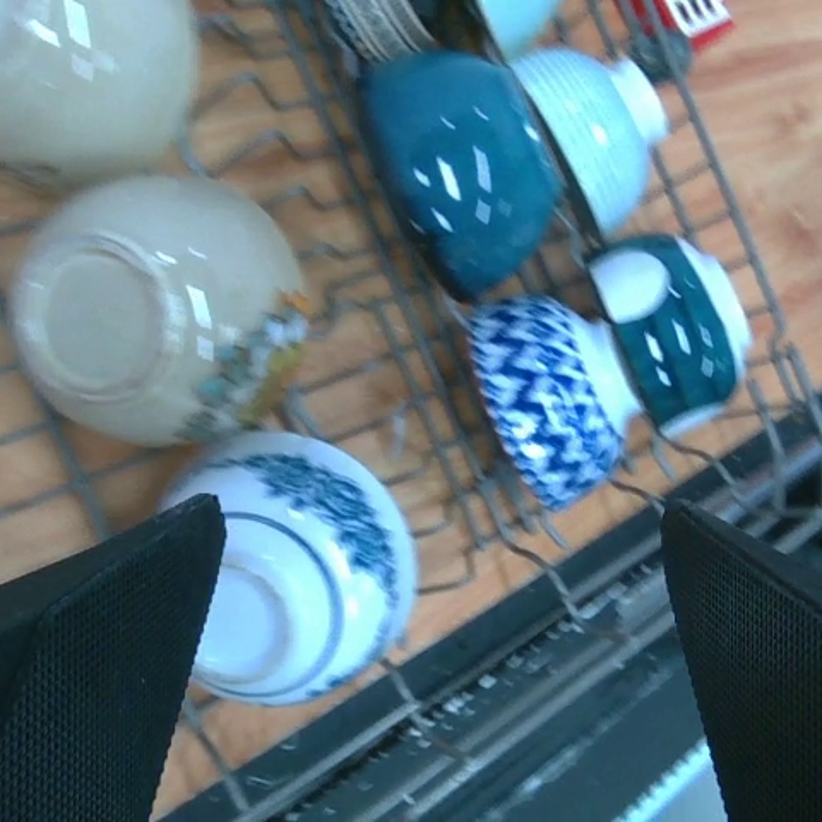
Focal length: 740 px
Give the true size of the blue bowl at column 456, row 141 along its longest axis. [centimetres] ~10.5cm
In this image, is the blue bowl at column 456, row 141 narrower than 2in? No
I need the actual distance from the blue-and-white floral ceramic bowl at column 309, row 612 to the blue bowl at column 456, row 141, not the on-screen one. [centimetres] ~20.1cm
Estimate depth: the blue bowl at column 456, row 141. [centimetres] ~31.3cm
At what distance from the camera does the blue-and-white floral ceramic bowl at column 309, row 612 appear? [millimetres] ~269mm
